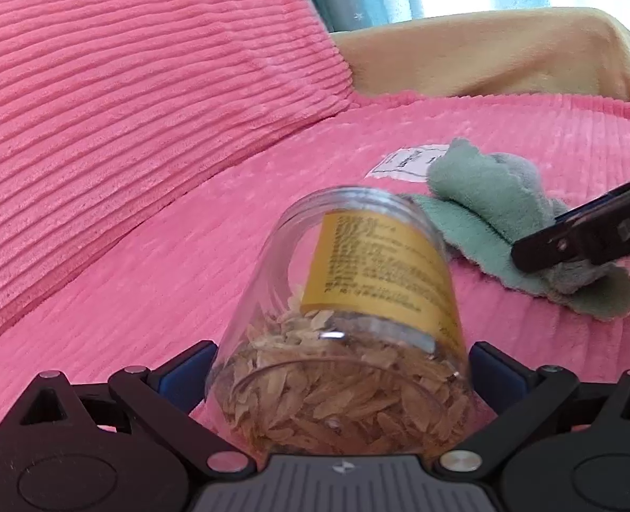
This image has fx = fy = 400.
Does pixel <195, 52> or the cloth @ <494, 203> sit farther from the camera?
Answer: Pixel <195, 52>
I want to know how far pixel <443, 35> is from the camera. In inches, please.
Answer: 21.3in
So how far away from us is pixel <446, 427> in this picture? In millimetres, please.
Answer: 89mm
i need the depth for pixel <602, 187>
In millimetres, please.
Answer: 242mm
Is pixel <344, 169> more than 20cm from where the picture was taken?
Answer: Yes
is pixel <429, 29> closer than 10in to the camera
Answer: No
